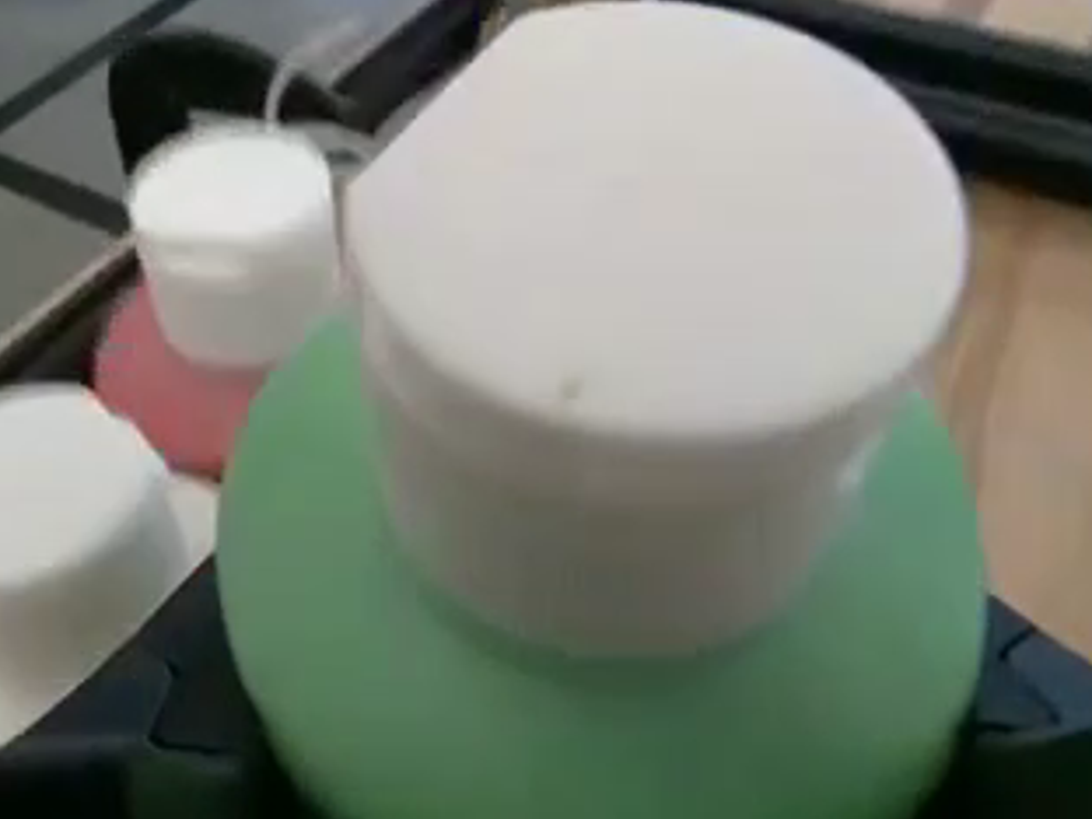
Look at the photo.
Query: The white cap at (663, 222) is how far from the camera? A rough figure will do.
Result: 5 cm
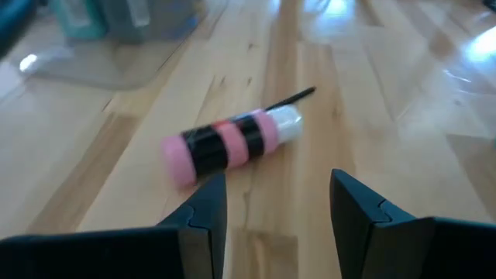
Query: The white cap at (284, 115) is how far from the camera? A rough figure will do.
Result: 19 cm
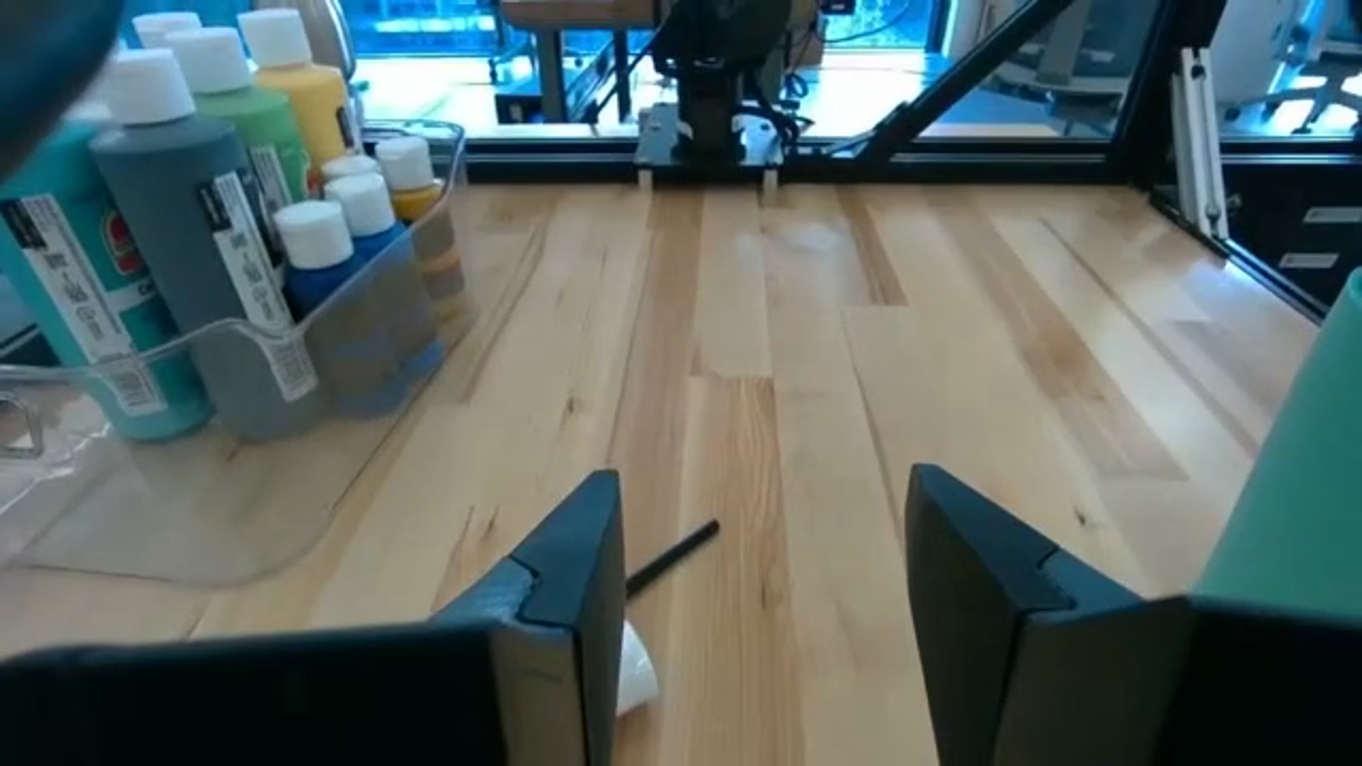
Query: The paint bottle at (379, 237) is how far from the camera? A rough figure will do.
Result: 32 cm
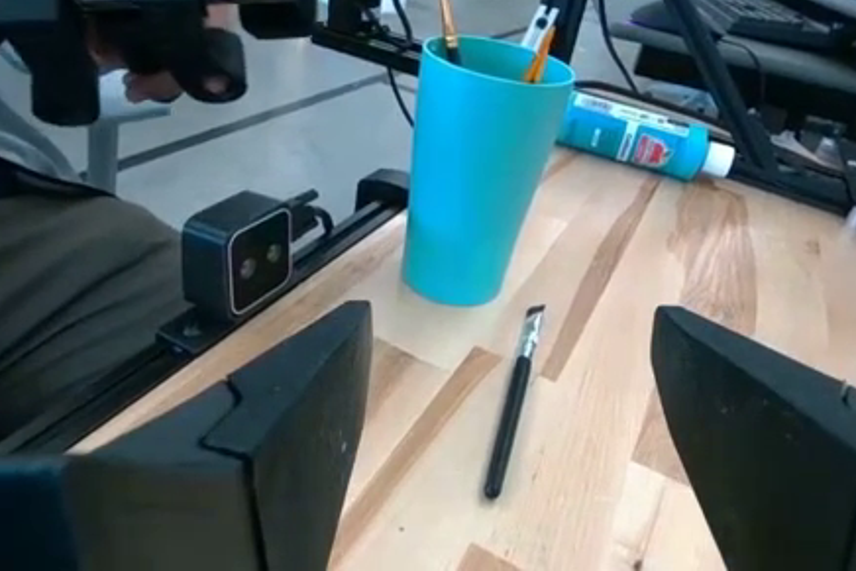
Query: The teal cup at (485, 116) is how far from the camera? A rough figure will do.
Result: 29 cm
